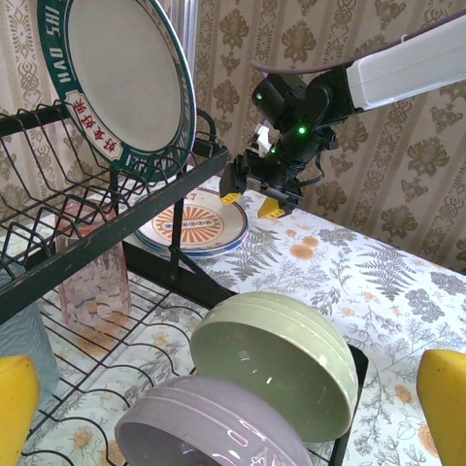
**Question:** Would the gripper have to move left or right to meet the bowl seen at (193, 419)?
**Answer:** Relative to my fingers, the bowl seen at (193, 419) is on my left.

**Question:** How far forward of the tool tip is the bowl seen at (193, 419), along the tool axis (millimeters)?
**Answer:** In the gripper's forward direction, the gap from the tips to the bowl seen at (193, 419) measures 84 mm.

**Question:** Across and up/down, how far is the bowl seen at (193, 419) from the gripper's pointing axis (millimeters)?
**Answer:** To line the gripper up with the bowl seen at (193, 419) in its own frame, it should move 17 mm left and 126 mm down.

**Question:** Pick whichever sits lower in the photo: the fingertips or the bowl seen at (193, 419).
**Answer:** In the photo, the bowl seen at (193, 419) appears lower than the fingertips.

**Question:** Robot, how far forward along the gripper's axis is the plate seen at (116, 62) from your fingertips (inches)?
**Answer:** Along the tool axis, the plate seen at (116, 62) sits beyond the tool tip by 12.3 in.

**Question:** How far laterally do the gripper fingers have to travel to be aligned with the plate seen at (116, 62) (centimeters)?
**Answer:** The lateral move that lines the hand up with the plate seen at (116, 62) is 9.7 cm left.

